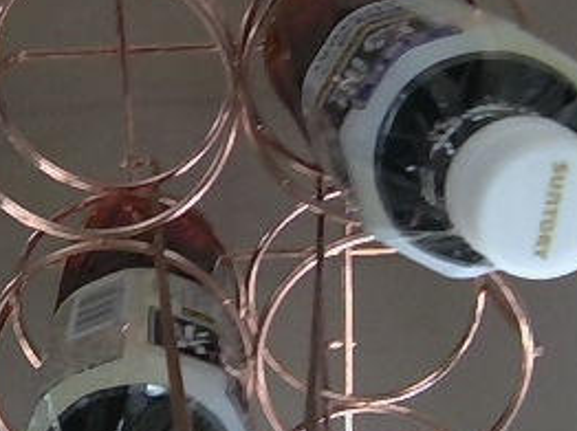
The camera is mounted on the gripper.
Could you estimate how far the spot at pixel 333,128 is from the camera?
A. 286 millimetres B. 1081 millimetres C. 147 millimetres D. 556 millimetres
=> A
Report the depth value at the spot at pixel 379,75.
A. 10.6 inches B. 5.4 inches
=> A
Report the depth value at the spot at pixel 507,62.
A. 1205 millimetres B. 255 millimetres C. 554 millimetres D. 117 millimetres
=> B
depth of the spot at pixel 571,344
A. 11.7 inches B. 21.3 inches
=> B
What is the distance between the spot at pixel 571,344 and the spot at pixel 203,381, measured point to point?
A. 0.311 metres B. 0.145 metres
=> A
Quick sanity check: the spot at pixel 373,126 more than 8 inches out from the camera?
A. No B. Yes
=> B
